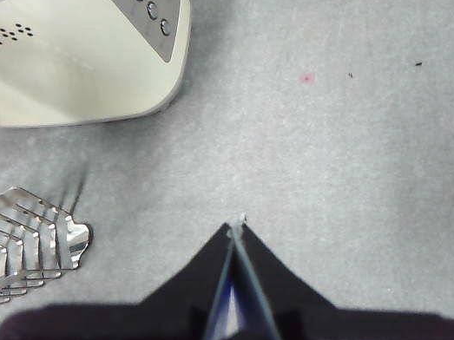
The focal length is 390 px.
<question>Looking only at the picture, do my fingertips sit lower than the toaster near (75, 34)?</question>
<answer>yep</answer>
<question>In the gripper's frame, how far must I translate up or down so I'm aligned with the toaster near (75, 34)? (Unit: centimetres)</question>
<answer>up: 5.3 cm</answer>
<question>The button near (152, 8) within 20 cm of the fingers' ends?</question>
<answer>nope</answer>
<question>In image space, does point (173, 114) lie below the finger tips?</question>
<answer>nope</answer>
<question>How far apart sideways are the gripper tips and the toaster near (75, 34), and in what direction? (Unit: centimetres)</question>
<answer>left: 11.1 cm</answer>
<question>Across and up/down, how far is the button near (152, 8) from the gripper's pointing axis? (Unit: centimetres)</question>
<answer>left: 7.1 cm, up: 6.8 cm</answer>
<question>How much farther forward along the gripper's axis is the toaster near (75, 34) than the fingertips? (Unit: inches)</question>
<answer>6.3 in</answer>
